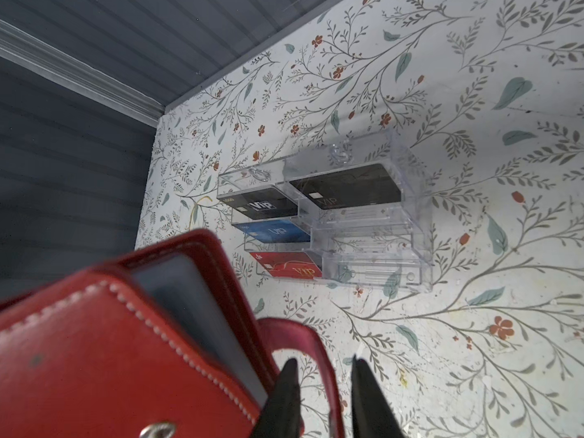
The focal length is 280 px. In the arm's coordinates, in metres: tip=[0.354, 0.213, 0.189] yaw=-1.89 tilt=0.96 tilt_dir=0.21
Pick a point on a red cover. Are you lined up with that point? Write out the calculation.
Red cover: at (70, 369)
Going straight down, the gripper lands at: (445, 338)
Gap right in the image: about -0.027 m
Gap up in the image: about 0.008 m (as if seen from straight overhead; perspective puts the point's pixel below the landing spot)
Image right, in the arm's axes = (cos(yaw), sin(yaw)) = (cos(-1.89), sin(-1.89)) = (-0.314, -0.949)
Image up, in the arm's axes = (-sin(yaw), cos(yaw)) = (0.949, -0.314)
Move = gap right * image right + gap up * image up = -0.027 * (-0.314, -0.949) + 0.008 * (0.949, -0.314) = (0.016, 0.023) m
Target = tip + move = (0.354, 0.213) + (0.016, 0.023) = (0.370, 0.236) m
Length of the move = sqrt(0.016^2 + 0.023^2) = 0.028 m
Lined up (within 0.02 m)? 0.028 >= 0.02, so no
